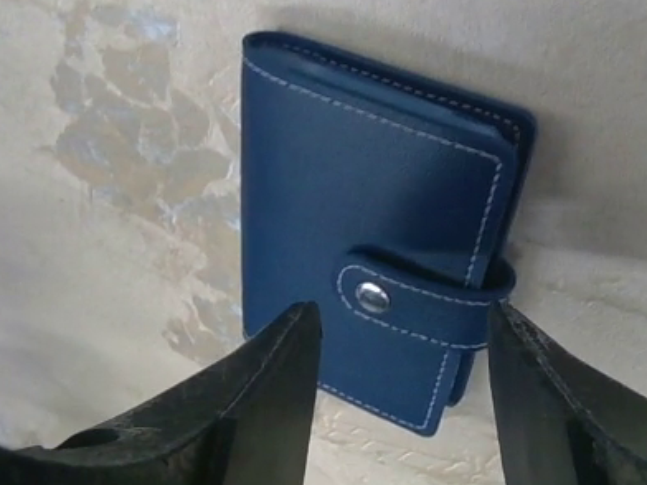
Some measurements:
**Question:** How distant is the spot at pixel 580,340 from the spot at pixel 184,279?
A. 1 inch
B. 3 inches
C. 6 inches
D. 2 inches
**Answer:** C

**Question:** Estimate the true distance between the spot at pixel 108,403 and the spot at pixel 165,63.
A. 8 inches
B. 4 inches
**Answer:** A

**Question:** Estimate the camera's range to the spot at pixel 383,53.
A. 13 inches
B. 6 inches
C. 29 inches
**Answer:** B

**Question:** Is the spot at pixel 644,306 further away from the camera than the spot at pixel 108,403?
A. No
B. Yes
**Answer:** A

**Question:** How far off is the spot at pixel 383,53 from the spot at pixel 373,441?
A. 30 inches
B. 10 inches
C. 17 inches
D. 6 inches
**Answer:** D

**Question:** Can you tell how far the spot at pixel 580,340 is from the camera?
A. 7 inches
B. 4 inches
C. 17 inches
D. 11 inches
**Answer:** A

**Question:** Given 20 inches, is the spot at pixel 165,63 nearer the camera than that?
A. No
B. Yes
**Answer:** B

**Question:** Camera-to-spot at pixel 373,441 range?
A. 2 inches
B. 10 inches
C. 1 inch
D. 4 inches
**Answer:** B

